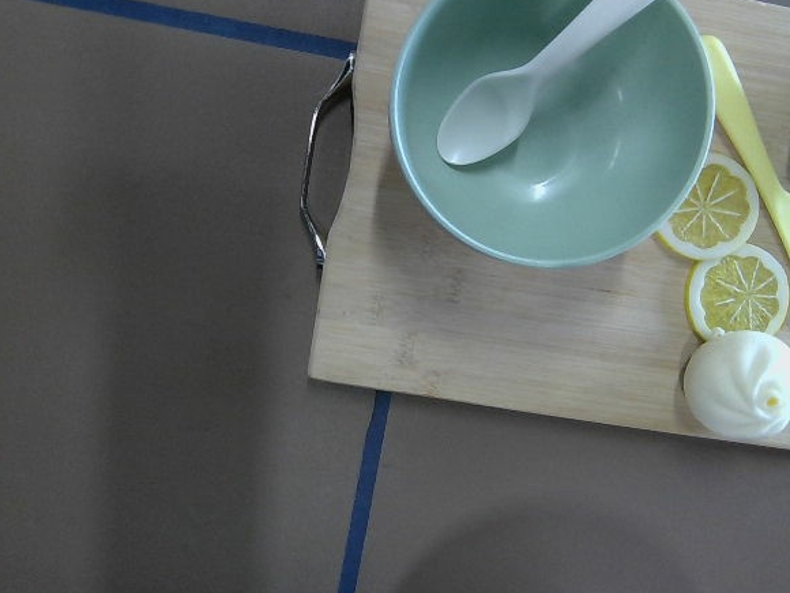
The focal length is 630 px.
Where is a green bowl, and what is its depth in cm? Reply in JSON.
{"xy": [561, 143], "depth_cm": 31.8}
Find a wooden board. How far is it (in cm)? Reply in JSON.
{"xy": [507, 334], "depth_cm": 34.4}
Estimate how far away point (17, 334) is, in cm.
34.0
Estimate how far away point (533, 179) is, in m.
0.32
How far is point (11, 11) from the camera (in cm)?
33.1
